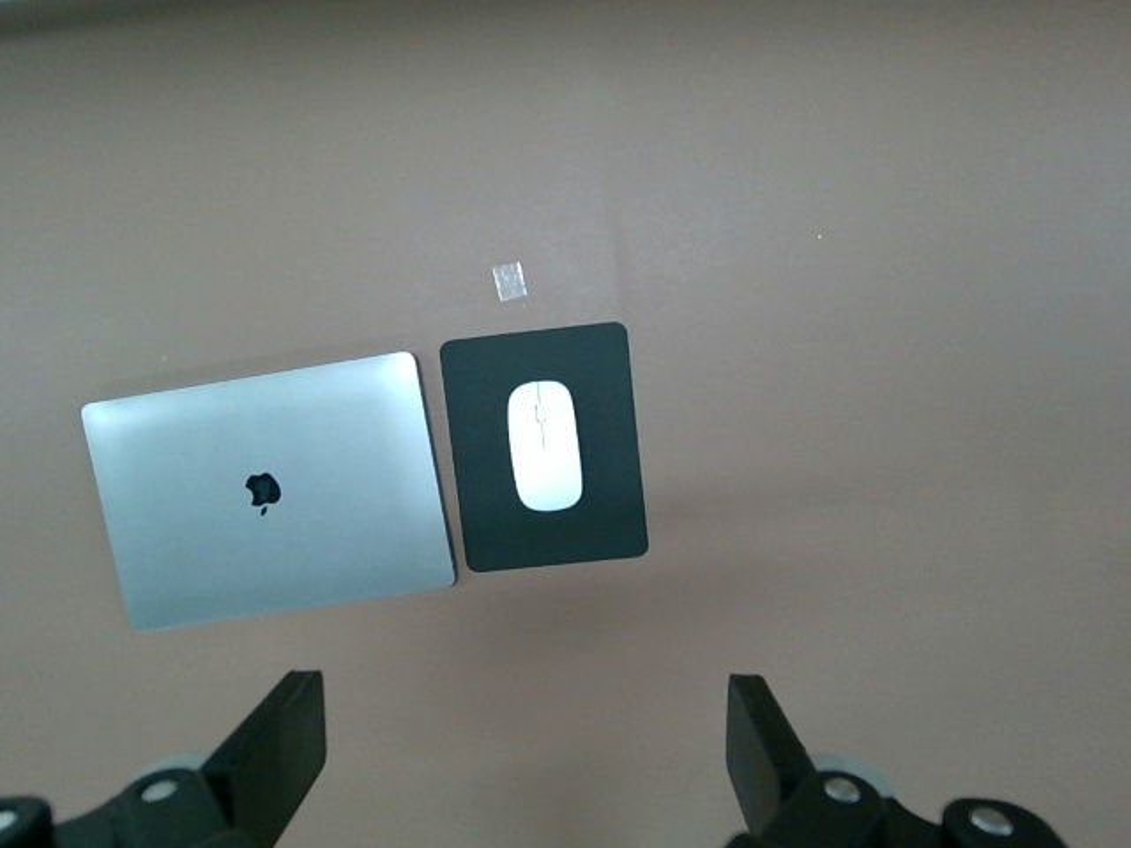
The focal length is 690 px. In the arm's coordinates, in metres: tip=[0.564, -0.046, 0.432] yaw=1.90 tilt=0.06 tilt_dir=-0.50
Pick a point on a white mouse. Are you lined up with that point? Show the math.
White mouse: at (539, 407)
Going straight down, the gripper lands at: (581, 439)
Gap right in the picture ≈ -0.036 m
Gap up in the picture ≈ 0.029 m
Picture right, in the arm's axes = (cos(yaw), sin(yaw)) = (cos(1.90), sin(1.90)) = (-0.323, 0.946)
Picture up, in the arm's axes = (-sin(yaw), cos(yaw)) = (-0.946, -0.323)
Move = gap right × picture right + gap up × picture up = -0.036 × (-0.323, 0.946) + 0.029 × (-0.946, -0.323) = (-0.016, -0.043) m
New position = tip + move = (0.564, -0.046) + (-0.016, -0.043) = (0.548, -0.089) m
Length of the move = √((-0.016)² + (-0.043)²) = 0.046 m
Lined up (within 0.02 m)? 0.046 ≥ 0.02, so no
